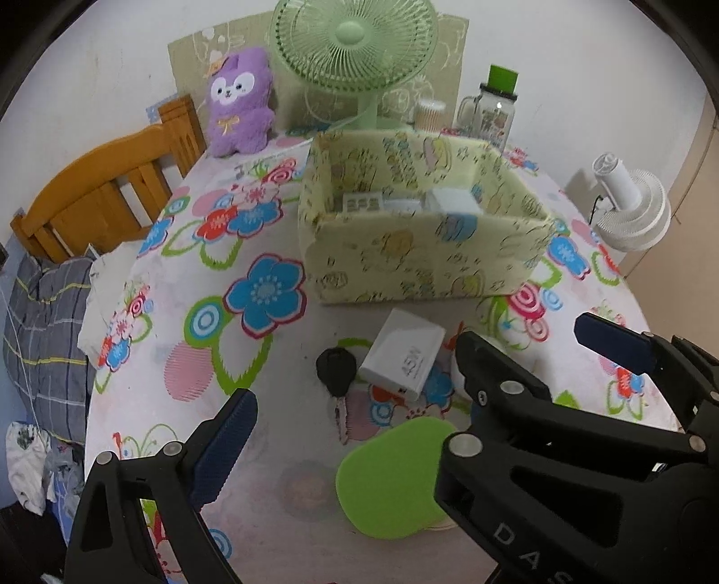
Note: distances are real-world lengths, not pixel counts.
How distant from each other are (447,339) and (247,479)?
0.20 meters

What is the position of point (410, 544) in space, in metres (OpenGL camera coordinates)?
(0.033, -0.162, -0.142)

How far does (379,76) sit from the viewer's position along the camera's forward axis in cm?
26.2

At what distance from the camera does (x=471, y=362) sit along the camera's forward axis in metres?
0.10

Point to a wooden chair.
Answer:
[104, 198]

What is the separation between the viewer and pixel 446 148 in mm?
253

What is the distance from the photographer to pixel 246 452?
17.6 centimetres

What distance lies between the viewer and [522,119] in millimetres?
467

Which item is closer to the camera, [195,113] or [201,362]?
[201,362]

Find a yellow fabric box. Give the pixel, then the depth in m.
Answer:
(427, 265), 0.197 m

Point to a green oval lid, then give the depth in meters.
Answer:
[391, 476], 0.154 meters

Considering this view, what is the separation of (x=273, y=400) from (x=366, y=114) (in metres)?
0.46

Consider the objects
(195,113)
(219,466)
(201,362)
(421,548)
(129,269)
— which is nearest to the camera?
(219,466)

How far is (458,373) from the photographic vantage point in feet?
0.67

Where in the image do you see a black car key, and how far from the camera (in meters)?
[335,369], 0.210 meters

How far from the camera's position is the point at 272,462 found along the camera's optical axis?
173 millimetres

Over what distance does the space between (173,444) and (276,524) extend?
5.26 inches

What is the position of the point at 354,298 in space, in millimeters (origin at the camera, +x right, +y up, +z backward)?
(-7, 14, -231)

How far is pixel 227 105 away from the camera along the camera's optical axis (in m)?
0.33

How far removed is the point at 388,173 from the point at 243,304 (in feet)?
0.68

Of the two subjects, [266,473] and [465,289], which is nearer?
[266,473]
